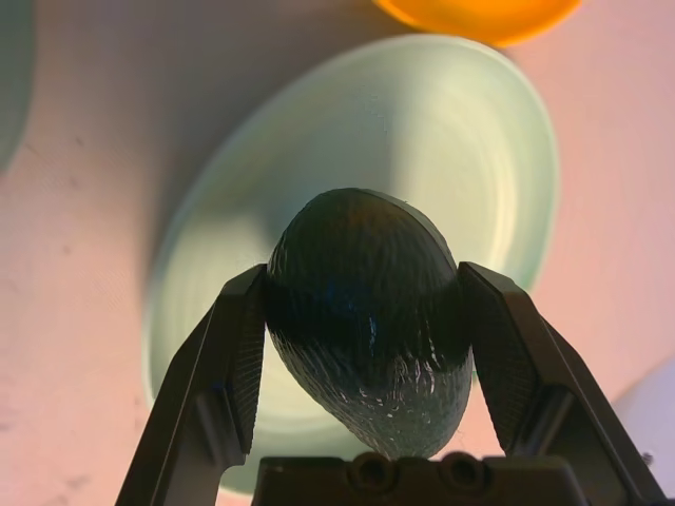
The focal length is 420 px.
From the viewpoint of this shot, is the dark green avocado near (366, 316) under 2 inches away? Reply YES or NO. NO
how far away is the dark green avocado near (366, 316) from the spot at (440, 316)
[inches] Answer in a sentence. The spot at (440, 316) and the dark green avocado near (366, 316) sit about 0.7 inches from each other.
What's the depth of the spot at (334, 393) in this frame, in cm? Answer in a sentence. From the lens, the spot at (334, 393) is about 10.7 centimeters away.
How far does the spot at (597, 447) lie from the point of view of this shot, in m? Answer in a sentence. Seen from the camera, the spot at (597, 447) lies at a depth of 0.069 meters.
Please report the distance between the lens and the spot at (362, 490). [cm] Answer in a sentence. From the lens, the spot at (362, 490) is about 6.0 centimeters away.
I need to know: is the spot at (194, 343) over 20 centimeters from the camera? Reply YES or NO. NO
